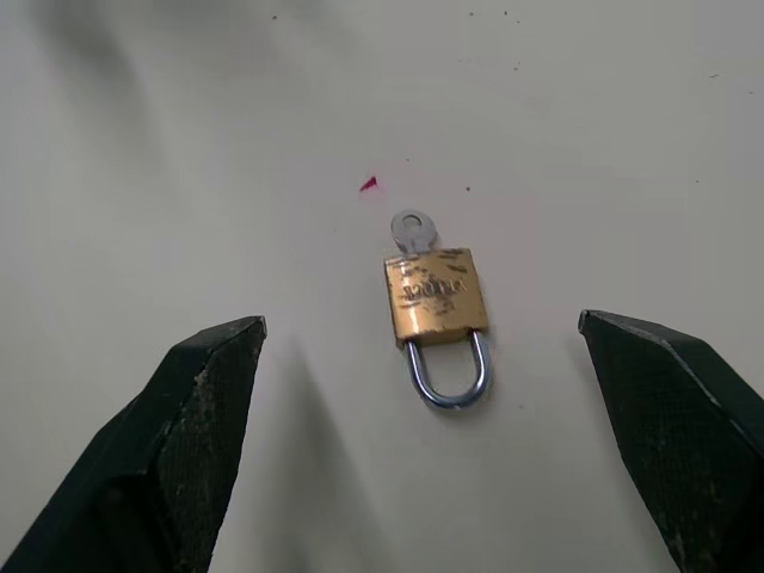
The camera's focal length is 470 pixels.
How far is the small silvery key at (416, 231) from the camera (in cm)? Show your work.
Real size ≈ 1.2 cm
Edges: (392, 231), (437, 231)
Size in the image = 437 - 392 = 45 px
Depth = focal length * real size / size in the image = 470 * 1.2 / 45 = 12.5 cm
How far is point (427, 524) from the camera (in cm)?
10.1
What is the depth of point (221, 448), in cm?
7.6
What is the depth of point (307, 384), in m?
0.12
